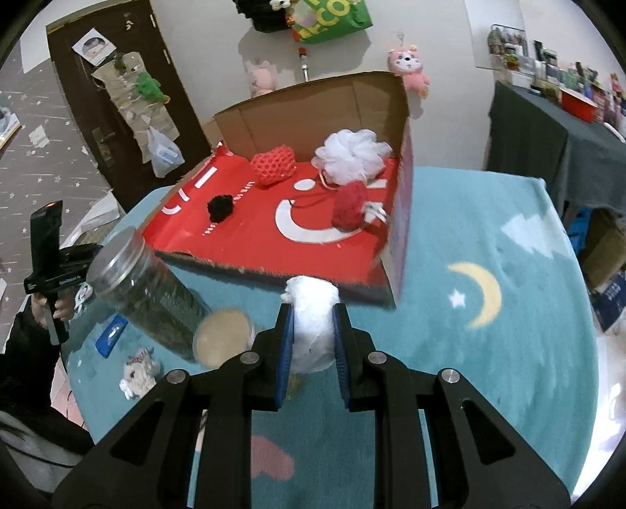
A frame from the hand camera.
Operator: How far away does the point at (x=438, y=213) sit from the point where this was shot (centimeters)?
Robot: 24.0 centimeters
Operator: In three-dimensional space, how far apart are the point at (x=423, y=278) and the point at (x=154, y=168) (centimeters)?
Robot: 151.1 centimeters
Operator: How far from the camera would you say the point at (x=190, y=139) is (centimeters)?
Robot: 140.6 centimeters
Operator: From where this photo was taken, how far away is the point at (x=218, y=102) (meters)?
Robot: 1.284 meters
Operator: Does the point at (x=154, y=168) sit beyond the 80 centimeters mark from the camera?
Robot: yep
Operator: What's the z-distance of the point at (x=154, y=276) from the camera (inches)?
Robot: 5.6 inches
